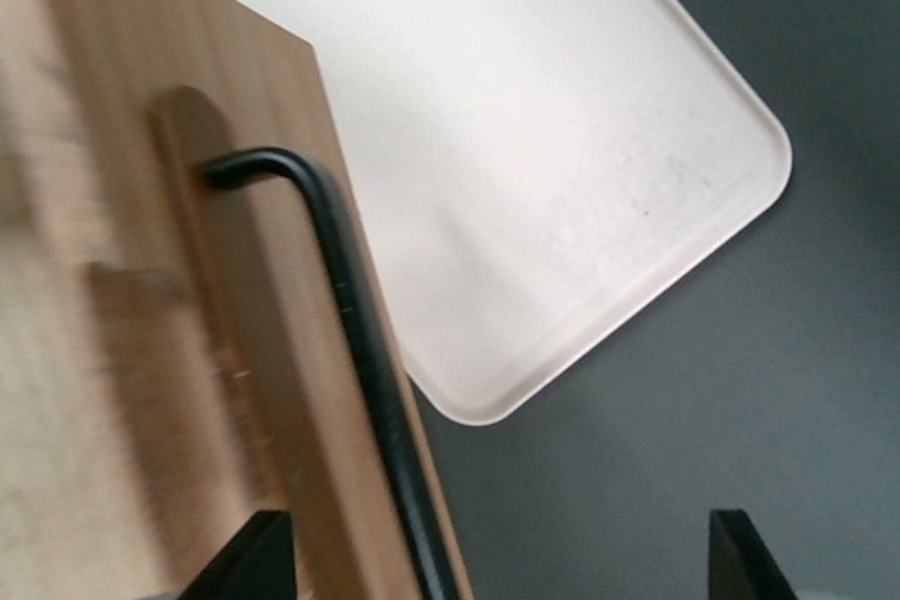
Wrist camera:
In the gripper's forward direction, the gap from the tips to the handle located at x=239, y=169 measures 37 mm.
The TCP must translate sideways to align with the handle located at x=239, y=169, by 68 mm to the left.
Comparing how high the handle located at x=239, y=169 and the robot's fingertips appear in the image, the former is higher.
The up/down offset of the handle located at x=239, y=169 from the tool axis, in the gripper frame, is 78 mm up.
